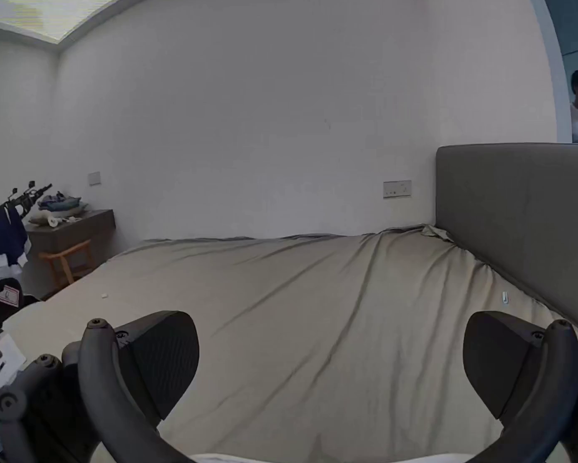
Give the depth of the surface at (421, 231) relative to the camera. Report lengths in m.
Maybe 1.240 metres.
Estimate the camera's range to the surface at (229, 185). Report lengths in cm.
It's 136.7 centimetres away.
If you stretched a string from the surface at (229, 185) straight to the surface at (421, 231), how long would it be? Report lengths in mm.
About 1165 millimetres, straight-line.
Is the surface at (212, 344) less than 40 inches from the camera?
Yes.
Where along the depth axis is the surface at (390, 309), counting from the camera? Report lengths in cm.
64.9 centimetres, roughly.
